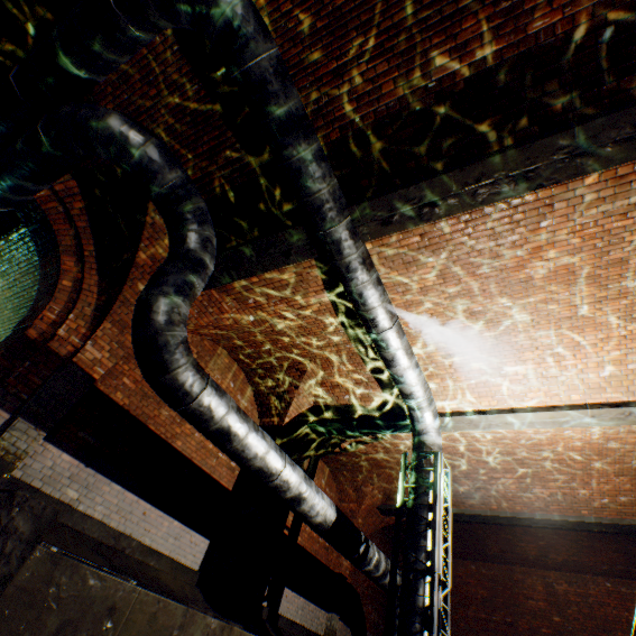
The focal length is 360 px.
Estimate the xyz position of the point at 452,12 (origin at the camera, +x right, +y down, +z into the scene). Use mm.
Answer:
(1373, -3079, 3713)

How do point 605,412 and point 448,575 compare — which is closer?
point 448,575

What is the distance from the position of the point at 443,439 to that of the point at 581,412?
3152 millimetres

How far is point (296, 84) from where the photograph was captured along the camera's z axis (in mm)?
4536

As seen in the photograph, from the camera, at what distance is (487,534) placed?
1222cm

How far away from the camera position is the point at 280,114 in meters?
4.18

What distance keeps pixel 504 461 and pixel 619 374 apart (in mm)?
4072

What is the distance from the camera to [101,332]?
6.04 m

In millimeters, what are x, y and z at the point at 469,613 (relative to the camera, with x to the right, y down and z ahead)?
(5468, 10647, 12334)

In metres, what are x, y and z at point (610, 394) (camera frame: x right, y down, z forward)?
(5.21, 1.37, 6.14)

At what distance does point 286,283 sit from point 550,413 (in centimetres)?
553

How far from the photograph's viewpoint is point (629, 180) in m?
4.04

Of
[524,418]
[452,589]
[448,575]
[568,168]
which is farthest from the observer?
[452,589]

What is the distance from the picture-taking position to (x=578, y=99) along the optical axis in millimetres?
3684

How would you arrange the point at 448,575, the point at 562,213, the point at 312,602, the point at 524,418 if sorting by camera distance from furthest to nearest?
the point at 312,602, the point at 524,418, the point at 448,575, the point at 562,213

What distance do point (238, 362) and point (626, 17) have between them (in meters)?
8.37

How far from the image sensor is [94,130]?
4535mm

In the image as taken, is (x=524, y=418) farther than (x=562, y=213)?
Yes

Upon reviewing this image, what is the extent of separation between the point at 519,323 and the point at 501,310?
1.42 feet

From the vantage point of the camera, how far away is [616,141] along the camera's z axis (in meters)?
3.67

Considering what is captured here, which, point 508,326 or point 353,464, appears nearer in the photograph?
point 508,326

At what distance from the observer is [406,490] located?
11055mm

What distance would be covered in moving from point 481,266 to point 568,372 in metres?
2.78
